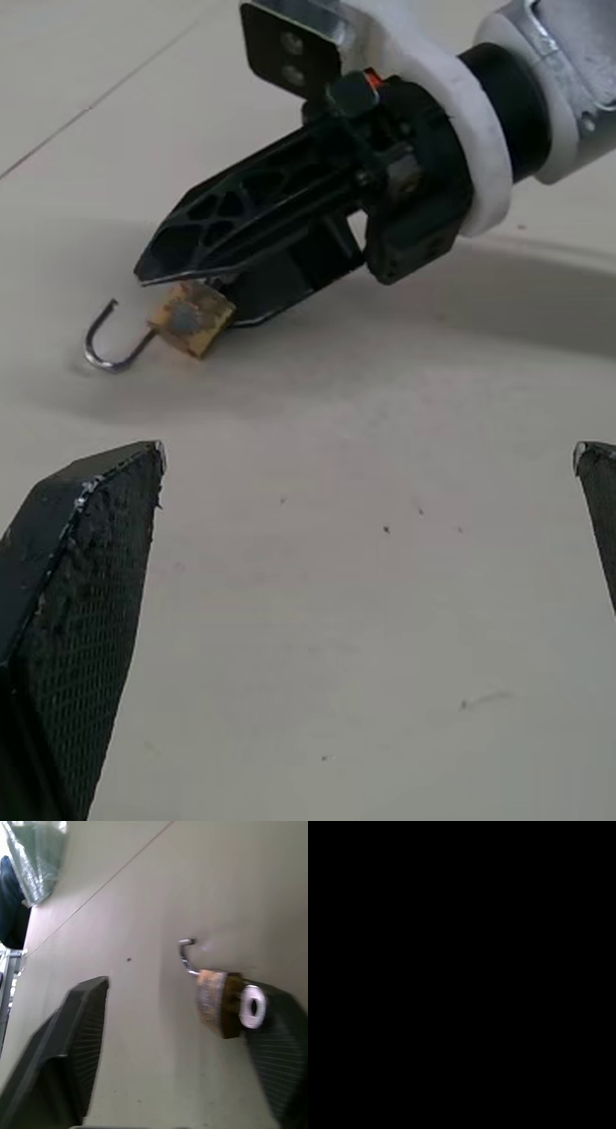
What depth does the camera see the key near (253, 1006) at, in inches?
Roughly 3.3 inches.
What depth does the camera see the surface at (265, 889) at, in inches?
Roughly 4.0 inches.
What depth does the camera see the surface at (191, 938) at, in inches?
Roughly 5.1 inches.
